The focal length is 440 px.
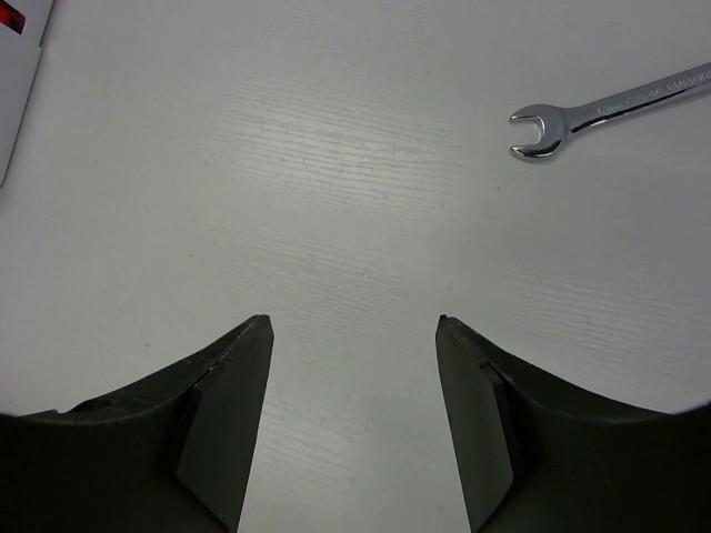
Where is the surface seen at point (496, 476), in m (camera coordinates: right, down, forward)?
(0.028, 0.041, 0.085)

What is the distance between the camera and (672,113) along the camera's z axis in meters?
0.245

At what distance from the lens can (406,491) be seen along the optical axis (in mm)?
259

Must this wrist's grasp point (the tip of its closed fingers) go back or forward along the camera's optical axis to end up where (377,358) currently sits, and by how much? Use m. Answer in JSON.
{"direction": "forward", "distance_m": 0.122}

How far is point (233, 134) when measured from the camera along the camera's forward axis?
31.2 cm

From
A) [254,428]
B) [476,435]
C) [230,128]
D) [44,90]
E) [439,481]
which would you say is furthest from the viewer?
[44,90]

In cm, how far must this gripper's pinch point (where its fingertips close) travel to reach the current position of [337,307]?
13.2

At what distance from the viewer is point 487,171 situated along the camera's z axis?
0.267 m

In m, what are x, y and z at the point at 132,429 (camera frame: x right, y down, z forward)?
(-0.030, 0.023, 0.060)

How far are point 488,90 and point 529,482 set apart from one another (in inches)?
10.03

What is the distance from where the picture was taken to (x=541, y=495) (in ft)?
0.214

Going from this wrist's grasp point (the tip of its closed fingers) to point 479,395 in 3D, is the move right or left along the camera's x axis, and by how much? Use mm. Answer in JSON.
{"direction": "right", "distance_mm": 28}

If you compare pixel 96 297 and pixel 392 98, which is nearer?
pixel 392 98

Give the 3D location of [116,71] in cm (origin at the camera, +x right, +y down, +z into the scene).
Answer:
(-18.7, -15.3, 34.4)

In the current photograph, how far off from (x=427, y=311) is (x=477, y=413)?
170mm

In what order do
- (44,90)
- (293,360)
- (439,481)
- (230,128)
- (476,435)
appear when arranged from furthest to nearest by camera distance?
(44,90) > (230,128) > (293,360) > (439,481) > (476,435)

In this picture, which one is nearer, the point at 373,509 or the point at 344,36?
the point at 373,509

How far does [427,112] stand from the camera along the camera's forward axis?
0.916 ft

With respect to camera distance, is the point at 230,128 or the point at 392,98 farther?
the point at 230,128

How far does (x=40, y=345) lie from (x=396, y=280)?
0.281m

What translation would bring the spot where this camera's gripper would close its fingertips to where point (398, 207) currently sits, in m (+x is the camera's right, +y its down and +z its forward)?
(0.029, -0.057, 0.129)

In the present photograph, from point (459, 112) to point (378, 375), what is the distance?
17.2 centimetres

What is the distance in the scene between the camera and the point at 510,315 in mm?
255

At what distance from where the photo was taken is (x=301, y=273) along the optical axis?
28.9 cm

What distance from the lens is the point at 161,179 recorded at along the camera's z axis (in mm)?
323

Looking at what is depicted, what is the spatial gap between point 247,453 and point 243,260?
19.6 cm

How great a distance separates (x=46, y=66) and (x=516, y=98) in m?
0.375
